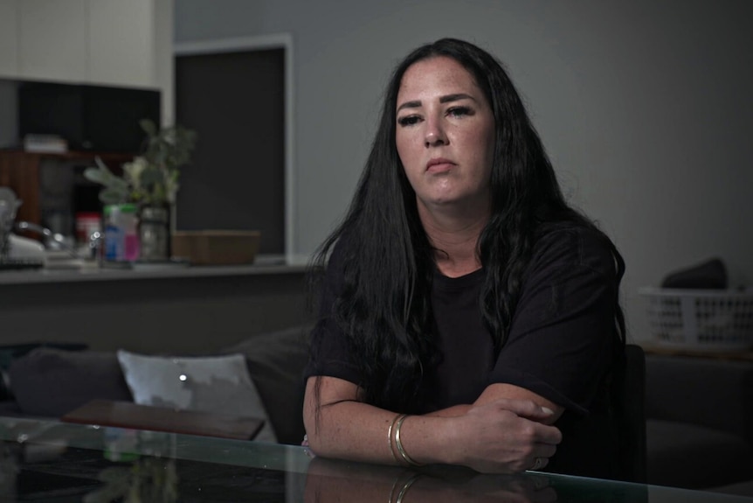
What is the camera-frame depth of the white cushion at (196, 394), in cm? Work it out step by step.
Edge pixels: (118, 352), (275, 442)
Real size across the line of sight ≈ 42.0 cm
Apparent size = sqrt((275 - 118)^2 + (442 - 352)^2) = 181 px
Focal length ≈ 1060 px
Depth = focal length * real size / apparent size = 1060 * 42.0 / 181 = 246.0 cm
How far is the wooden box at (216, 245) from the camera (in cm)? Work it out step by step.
Edge pixels: (171, 247), (259, 247)
Real size across the line of sight ≈ 31.1 cm
Apparent size = 259 - 171 = 88 px
Depth = focal length * real size / apparent size = 1060 * 31.1 / 88 = 374.6 cm
